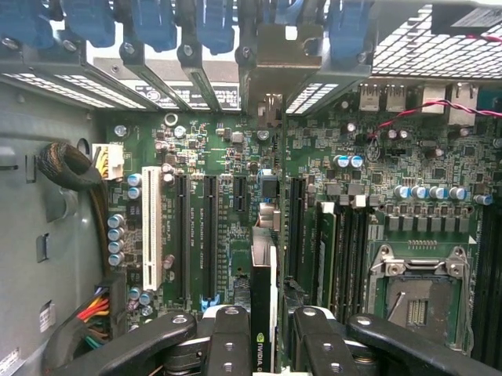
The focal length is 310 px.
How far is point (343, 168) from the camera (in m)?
0.22
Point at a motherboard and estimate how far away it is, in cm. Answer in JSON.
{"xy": [380, 207], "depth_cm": 22.5}
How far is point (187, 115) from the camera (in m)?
0.22
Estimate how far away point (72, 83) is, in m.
0.14
